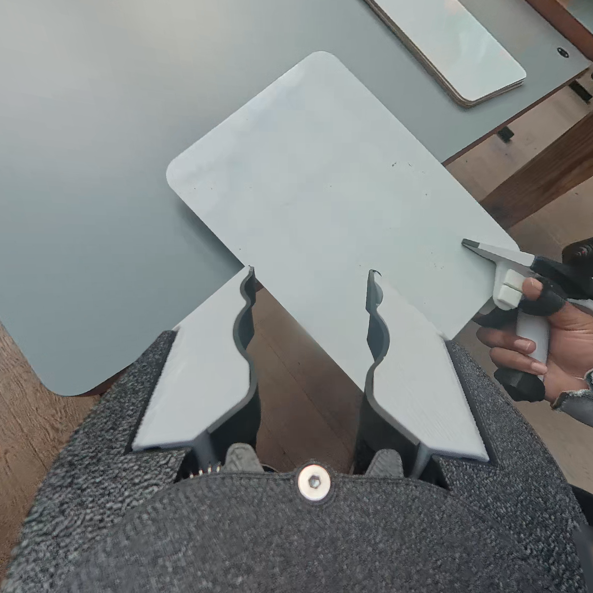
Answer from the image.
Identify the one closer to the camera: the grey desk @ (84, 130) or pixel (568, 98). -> The grey desk @ (84, 130)
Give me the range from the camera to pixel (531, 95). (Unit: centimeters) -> Approx. 54.5 cm
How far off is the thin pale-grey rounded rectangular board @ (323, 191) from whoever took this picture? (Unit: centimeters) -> Approx. 28.1 cm
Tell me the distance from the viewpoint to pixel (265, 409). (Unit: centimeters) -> Approx. 92.4 cm
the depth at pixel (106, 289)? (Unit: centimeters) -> Approx. 25.9 cm
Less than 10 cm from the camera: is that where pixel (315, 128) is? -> No
